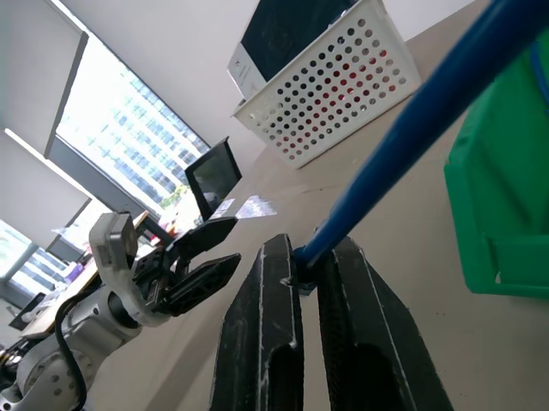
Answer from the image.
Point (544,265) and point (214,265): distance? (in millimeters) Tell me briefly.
The estimated distance from point (214,265) to point (544,265) is 215 mm.

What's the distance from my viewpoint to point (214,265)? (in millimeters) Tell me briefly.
Seen from the camera, point (214,265) lies at a depth of 281 mm.

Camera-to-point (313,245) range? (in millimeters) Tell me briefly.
The range from the camera to point (313,245) is 77 mm.

